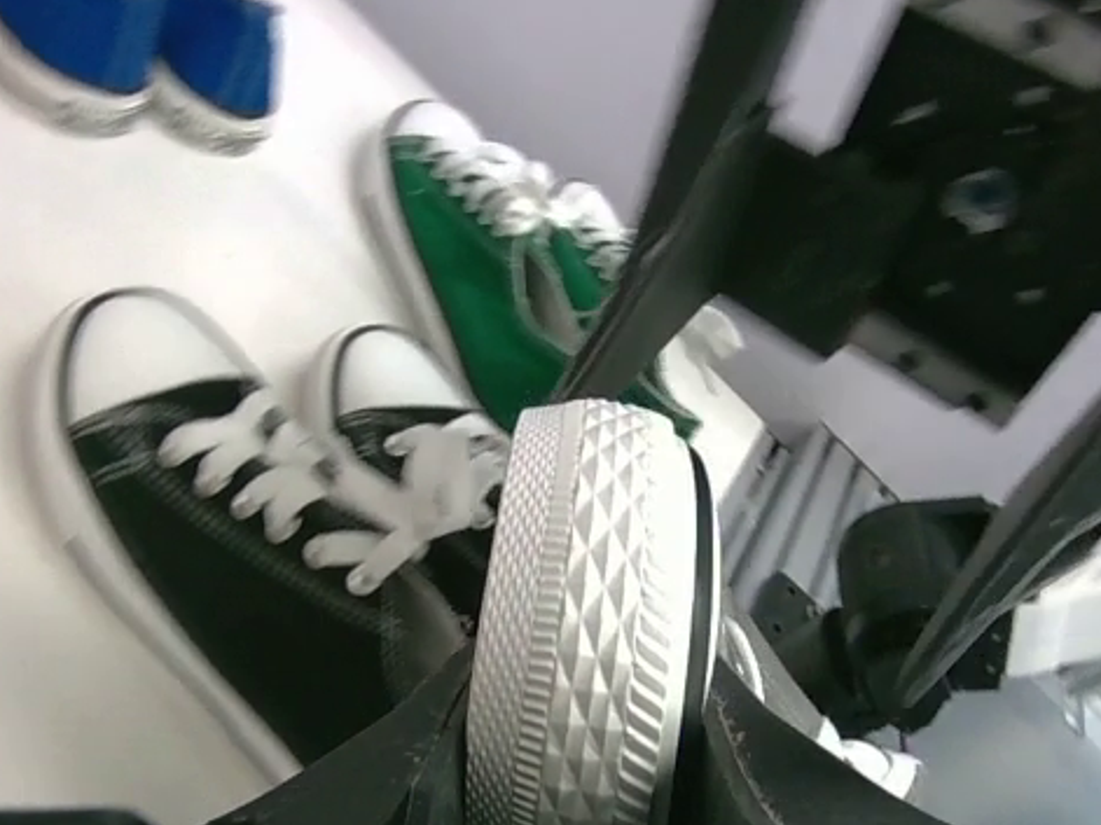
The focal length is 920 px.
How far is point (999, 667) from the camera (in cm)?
39.4
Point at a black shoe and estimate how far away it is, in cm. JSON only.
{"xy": [248, 550], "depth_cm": 29.8}
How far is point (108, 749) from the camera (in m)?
0.288
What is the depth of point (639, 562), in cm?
10.2
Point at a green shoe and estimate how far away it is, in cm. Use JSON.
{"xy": [456, 202], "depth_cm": 49.4}
